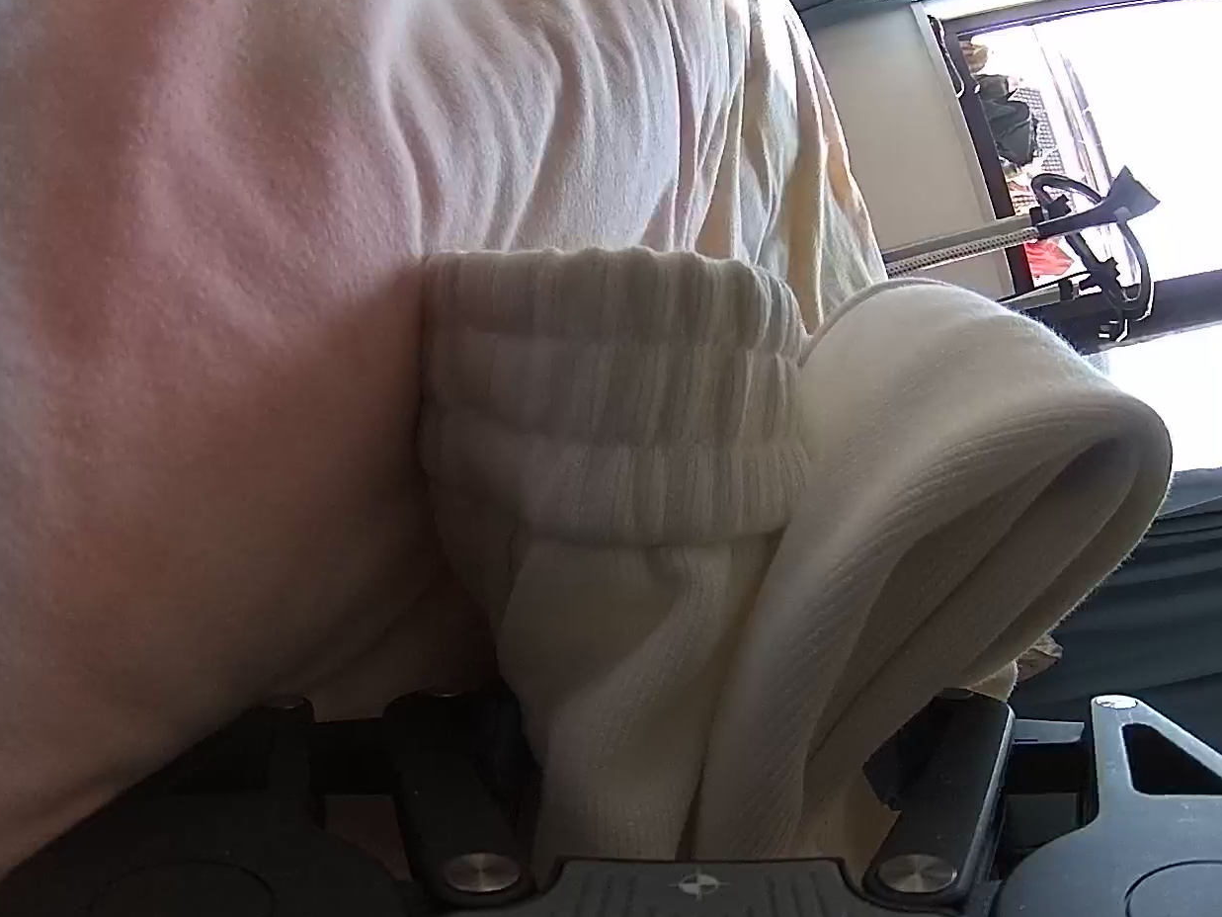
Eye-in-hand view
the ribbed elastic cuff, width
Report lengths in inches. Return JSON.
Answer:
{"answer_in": 1.3}
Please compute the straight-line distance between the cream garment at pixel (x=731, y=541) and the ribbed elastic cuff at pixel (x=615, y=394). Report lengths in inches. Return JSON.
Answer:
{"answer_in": 0.8}
